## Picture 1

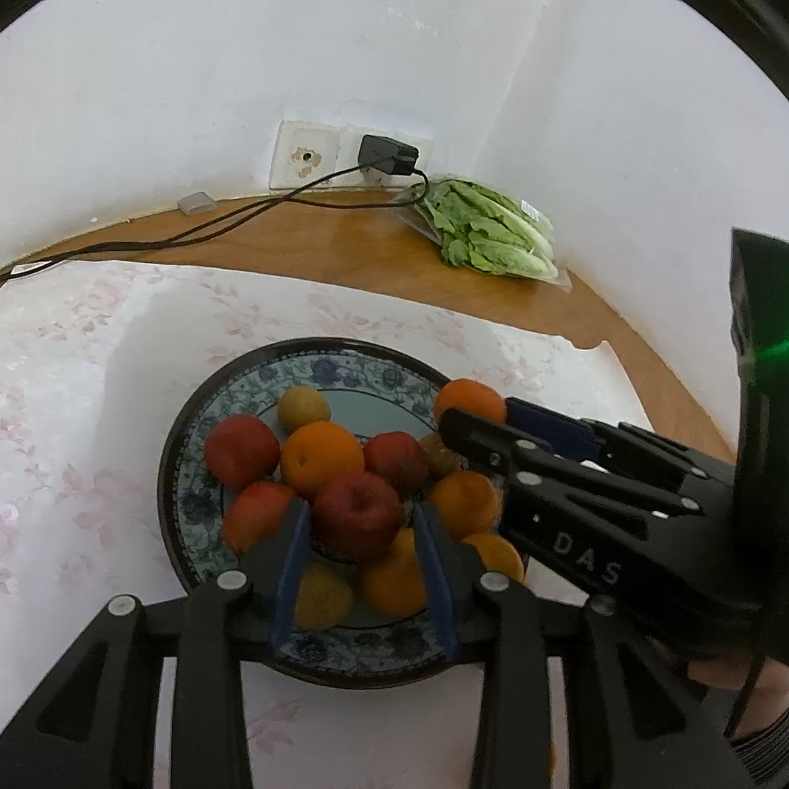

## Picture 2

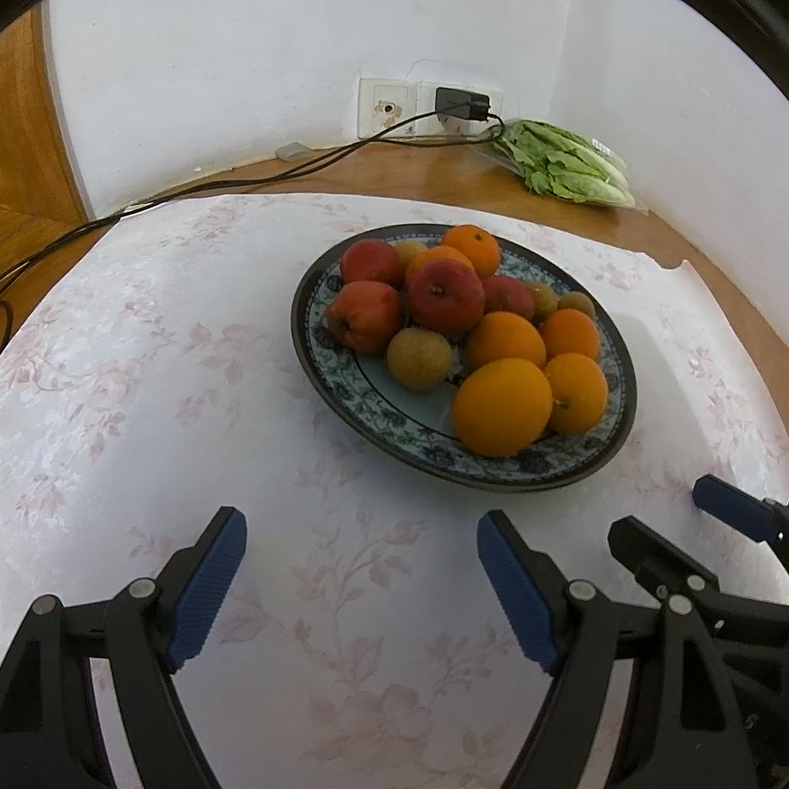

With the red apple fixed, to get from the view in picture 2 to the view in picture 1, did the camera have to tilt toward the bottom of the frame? no
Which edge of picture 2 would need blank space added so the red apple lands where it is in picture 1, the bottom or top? top
